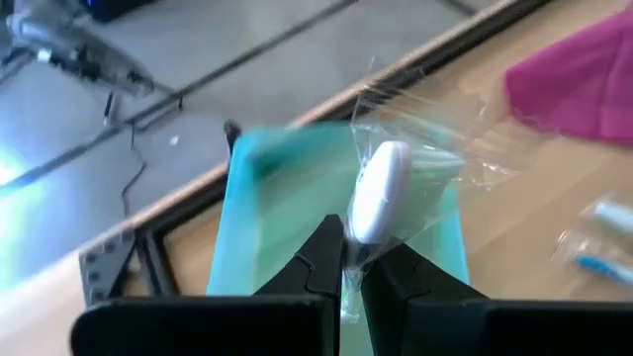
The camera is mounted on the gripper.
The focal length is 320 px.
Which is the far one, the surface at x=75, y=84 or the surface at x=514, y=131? The surface at x=75, y=84, by depth.
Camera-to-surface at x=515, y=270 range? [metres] Maybe 0.27 metres.
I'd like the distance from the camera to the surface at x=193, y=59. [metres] Estimated at 1.87 metres.
